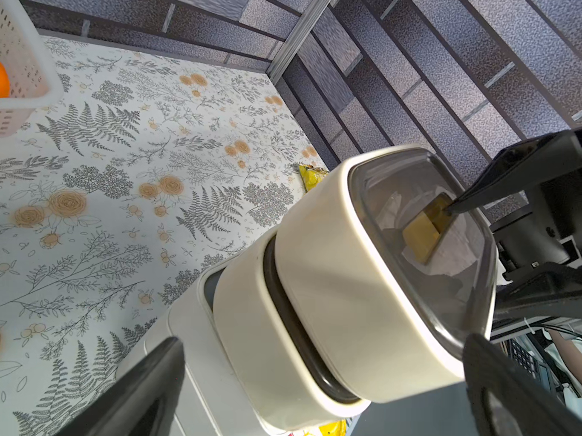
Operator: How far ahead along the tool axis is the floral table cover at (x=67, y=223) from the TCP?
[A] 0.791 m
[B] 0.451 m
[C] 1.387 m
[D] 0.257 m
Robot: [D]
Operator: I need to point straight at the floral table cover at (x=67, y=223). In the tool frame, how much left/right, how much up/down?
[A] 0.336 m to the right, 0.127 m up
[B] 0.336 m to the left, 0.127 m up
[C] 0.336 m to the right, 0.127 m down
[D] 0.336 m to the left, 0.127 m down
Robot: [D]
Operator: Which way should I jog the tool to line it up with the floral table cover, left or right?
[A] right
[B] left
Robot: [B]
